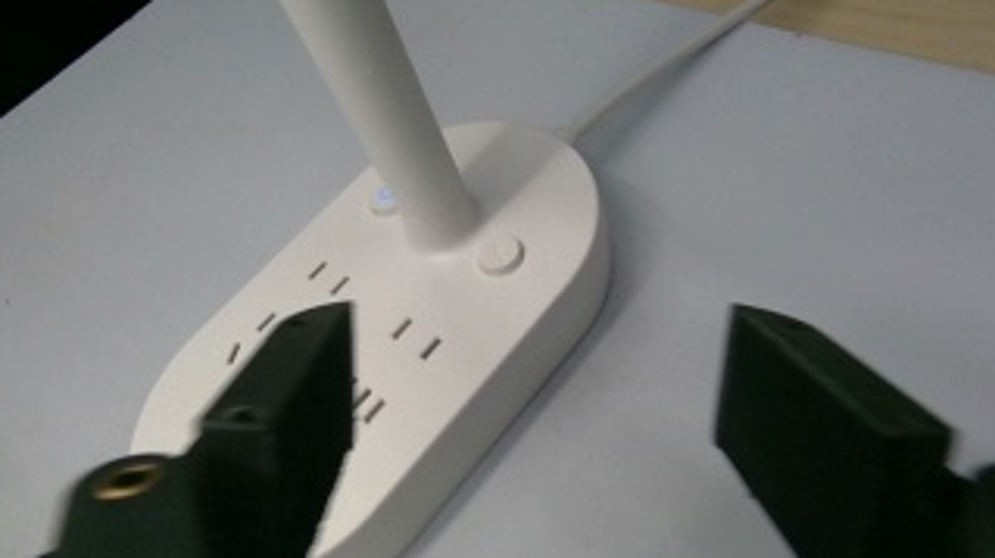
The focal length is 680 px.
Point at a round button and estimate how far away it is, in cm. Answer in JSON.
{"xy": [497, 254], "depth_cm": 20.8}
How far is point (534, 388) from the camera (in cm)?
20.8
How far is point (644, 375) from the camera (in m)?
0.207
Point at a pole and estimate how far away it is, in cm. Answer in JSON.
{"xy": [357, 67], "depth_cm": 16.4}
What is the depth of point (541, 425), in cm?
20.8
